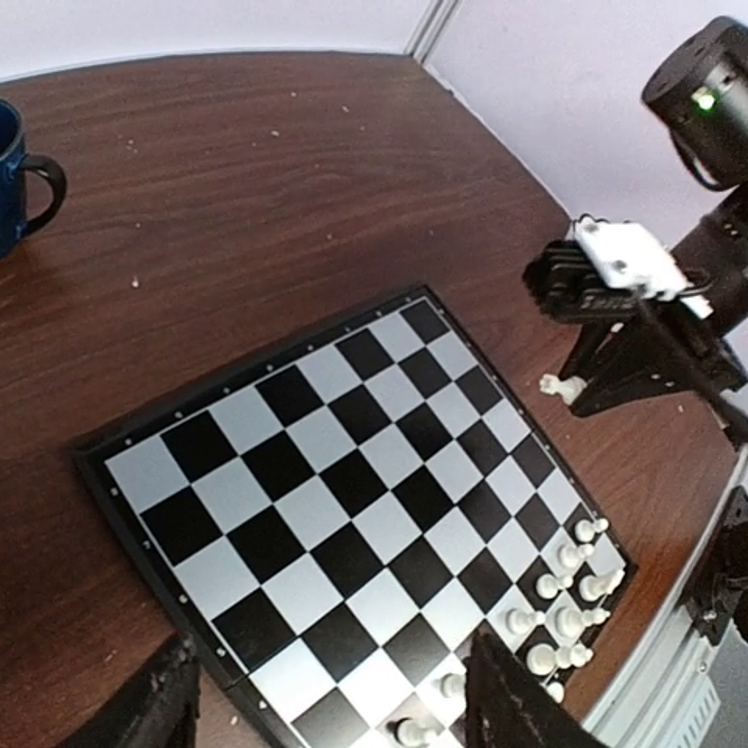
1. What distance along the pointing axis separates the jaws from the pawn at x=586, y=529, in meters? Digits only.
0.199
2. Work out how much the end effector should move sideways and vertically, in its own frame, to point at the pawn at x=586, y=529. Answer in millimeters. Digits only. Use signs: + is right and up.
(178, -139)
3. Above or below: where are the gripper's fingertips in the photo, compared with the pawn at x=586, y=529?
below
